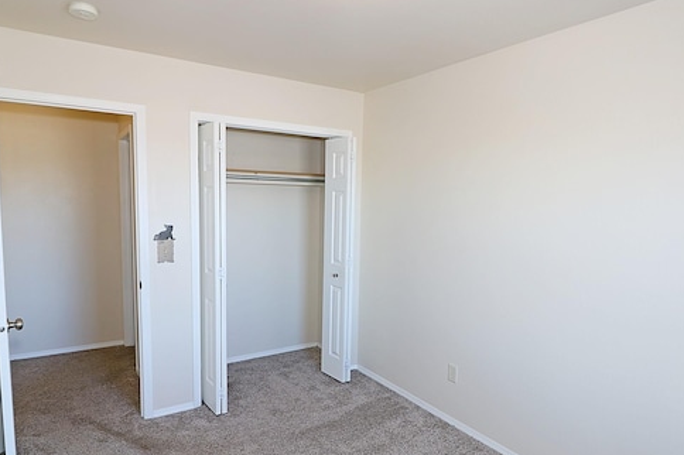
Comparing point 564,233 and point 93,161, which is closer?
point 564,233

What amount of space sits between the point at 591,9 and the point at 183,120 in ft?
8.35

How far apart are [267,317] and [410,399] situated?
5.54 feet

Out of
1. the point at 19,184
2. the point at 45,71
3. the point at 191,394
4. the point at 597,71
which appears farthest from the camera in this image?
the point at 19,184

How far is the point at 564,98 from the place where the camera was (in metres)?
2.51

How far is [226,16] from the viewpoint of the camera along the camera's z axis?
2450 mm

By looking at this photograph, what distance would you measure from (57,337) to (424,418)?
3631 mm

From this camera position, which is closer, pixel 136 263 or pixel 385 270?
pixel 136 263

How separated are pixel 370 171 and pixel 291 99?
0.89 m

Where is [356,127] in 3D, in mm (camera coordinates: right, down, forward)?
(134, -869, 4103)

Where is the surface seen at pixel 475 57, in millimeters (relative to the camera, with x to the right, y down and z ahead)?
(858, -1088, 3000)

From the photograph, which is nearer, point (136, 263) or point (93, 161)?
point (136, 263)

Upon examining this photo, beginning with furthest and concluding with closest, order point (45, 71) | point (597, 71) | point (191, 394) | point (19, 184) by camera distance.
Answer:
point (19, 184) → point (191, 394) → point (45, 71) → point (597, 71)

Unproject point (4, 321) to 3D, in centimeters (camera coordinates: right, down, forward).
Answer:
(-150, 42, 209)

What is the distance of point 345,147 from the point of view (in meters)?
3.92

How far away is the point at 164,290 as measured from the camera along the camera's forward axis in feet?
10.8

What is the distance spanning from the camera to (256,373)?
4.13m

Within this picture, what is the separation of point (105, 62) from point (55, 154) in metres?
1.91

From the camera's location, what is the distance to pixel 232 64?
3.32 meters

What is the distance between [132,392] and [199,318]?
35.7 inches

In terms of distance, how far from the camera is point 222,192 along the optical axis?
10.7ft

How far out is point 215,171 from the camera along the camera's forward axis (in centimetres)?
327

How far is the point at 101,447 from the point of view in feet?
9.45
